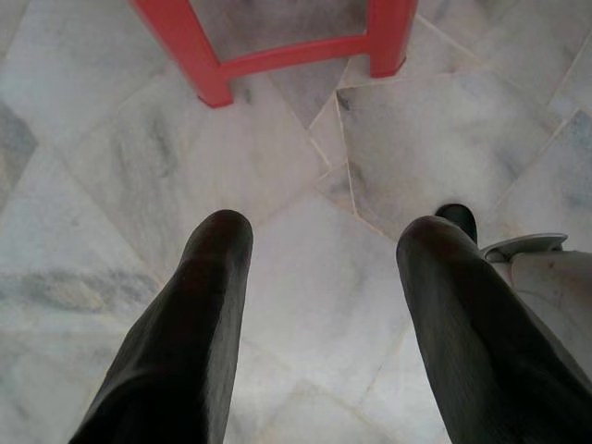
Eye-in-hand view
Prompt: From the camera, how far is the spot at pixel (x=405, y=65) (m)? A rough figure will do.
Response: about 0.61 m

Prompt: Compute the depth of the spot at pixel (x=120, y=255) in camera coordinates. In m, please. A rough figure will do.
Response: about 0.69 m

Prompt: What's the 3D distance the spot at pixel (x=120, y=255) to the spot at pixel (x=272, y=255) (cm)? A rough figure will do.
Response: about 28 cm

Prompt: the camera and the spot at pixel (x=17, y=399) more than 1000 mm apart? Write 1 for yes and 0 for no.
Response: 0

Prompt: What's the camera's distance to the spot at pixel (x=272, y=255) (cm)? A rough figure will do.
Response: about 66 cm

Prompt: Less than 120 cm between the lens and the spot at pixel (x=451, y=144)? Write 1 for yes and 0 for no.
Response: 1

